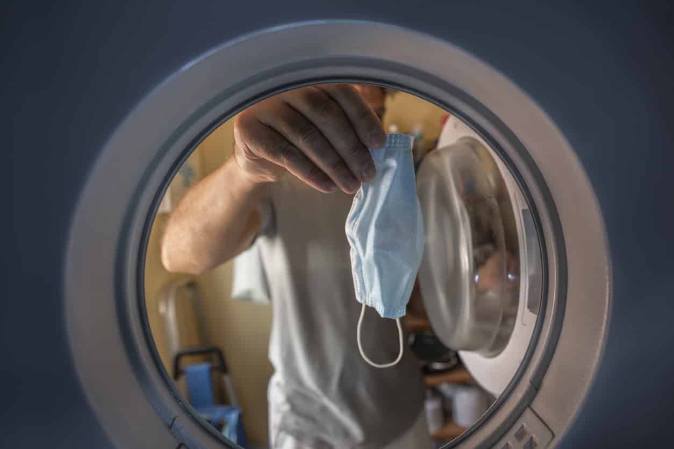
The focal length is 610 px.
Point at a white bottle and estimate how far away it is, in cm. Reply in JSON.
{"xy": [434, 411], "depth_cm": 155.0}
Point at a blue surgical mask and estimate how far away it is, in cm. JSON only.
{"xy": [386, 235], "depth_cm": 58.4}
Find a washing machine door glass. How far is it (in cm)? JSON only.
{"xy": [467, 248], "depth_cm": 76.9}
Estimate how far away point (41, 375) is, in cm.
39.8
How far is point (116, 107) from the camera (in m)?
0.388
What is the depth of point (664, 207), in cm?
41.2
